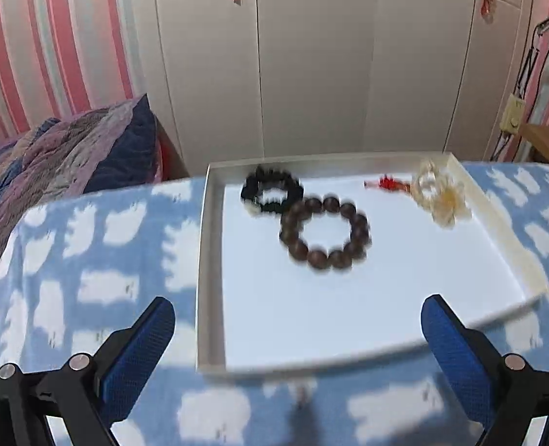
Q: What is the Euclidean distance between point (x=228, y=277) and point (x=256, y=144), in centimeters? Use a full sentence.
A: Going straight from point (x=228, y=277) to point (x=256, y=144) covers 89.7 cm.
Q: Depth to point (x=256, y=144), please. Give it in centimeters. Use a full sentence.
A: The depth of point (x=256, y=144) is 110.1 cm.
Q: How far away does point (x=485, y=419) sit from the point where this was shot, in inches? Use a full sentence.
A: Point (x=485, y=419) has a depth from the camera of 2.0 in.
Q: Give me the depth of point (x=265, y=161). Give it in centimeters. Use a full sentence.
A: Seen from the camera, point (x=265, y=161) lies at a depth of 34.6 cm.
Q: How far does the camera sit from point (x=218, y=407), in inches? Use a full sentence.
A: From where the picture was taken, point (x=218, y=407) is about 7.6 in away.
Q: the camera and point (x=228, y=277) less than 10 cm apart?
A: no
